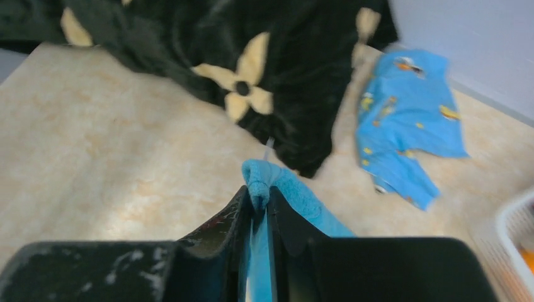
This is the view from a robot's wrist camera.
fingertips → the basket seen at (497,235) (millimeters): 392
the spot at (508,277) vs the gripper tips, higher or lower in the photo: lower
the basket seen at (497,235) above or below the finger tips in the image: below
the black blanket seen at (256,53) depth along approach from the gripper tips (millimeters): 239
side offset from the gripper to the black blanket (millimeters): left 9
